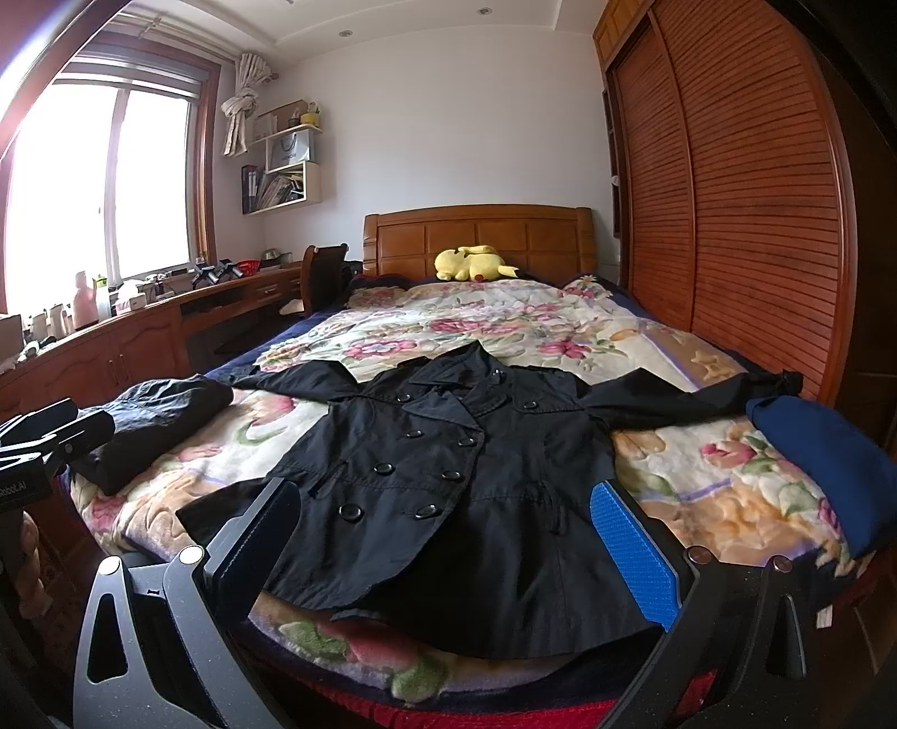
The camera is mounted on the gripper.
Pulled directly away from the camera, would the yellow plush toy lead the way ahead of the large black button at column 350, row 512?
A) yes
B) no

A)

Is the sign of range_to(the yellow plush toy) minus range_to(the large black button at column 350, row 512) negative or positive?
A) positive
B) negative

A)

Calling sorted(objects, key=lambda o: o.y) on pixel coordinates with y pointing down, which is last, the large black button at column 350, row 512 or the yellow plush toy?
A) the yellow plush toy
B) the large black button

B)

